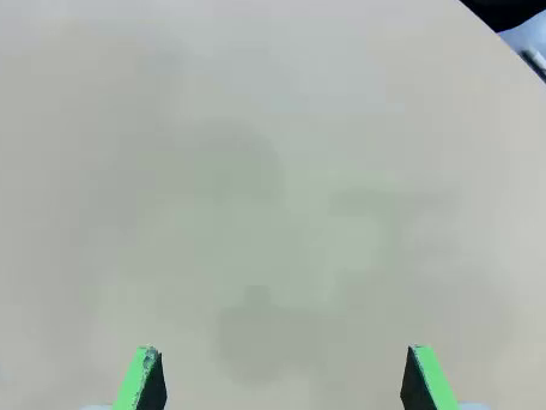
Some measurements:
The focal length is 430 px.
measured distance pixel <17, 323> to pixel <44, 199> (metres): 0.079
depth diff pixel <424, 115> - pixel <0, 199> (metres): 0.062
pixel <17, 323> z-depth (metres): 0.228
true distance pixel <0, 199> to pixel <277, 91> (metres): 0.196
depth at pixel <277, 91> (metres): 0.285
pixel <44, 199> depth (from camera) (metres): 0.246
